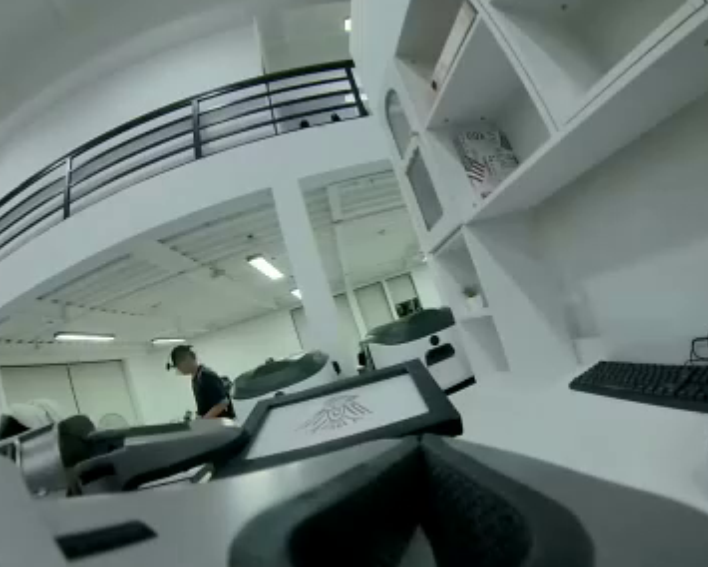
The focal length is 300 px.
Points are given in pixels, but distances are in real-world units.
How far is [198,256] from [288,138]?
2138 mm

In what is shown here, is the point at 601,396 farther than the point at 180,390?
No

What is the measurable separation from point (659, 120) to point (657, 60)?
26.2 centimetres

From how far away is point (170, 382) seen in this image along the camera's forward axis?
562.3 centimetres

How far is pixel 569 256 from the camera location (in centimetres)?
73.2

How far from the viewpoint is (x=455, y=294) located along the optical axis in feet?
3.34

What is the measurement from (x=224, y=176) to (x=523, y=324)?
2.54 metres

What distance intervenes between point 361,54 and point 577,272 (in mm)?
2472

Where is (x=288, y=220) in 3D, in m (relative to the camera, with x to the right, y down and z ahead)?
(-0.522, -0.489, 2.378)

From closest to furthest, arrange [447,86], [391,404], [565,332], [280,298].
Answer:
[391,404] < [447,86] < [565,332] < [280,298]

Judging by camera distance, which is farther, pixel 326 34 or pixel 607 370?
pixel 326 34

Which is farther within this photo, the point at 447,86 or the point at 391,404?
the point at 447,86

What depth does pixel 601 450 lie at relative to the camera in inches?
13.27

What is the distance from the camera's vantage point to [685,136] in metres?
0.32

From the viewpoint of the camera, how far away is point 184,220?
8.287 feet

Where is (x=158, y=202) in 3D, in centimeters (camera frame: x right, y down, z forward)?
(-171.3, -69.1, 246.6)

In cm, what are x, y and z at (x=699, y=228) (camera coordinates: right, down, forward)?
(65.0, -11.7, 34.2)

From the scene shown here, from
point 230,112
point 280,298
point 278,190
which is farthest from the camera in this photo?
point 280,298

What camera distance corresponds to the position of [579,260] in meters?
0.69

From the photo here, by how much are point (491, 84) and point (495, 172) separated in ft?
0.80

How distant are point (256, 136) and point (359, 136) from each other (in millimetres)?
1102

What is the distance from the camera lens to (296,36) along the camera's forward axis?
3.23 meters

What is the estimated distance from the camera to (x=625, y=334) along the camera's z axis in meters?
0.59
